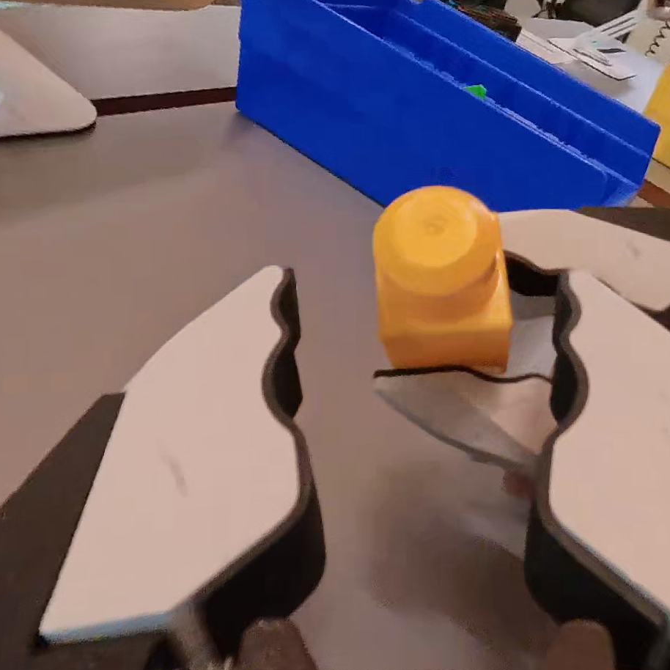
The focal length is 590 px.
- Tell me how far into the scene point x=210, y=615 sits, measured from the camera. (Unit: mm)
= 67
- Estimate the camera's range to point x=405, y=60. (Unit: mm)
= 350
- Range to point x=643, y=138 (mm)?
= 462
